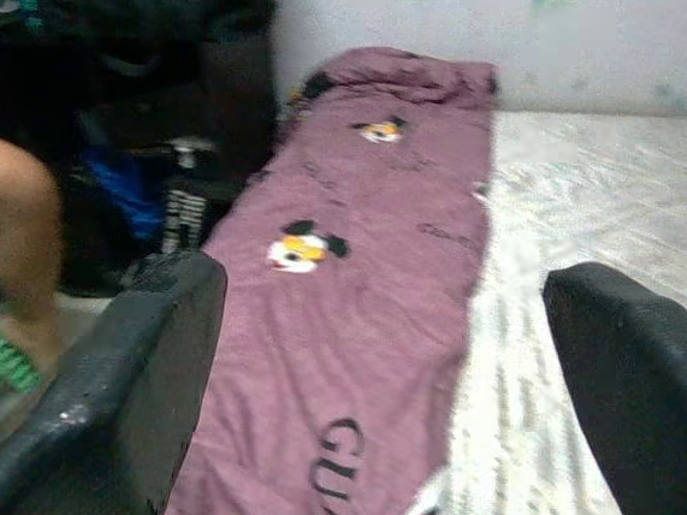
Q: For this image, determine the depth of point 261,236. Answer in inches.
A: 31.0 inches
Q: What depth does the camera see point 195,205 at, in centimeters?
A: 110.4 centimeters
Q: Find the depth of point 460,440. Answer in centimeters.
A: 49.3 centimeters
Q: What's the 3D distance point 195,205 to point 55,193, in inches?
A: 12.8 inches
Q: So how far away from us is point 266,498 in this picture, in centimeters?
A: 37.3 centimeters
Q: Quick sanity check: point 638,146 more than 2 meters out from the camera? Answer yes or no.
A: No
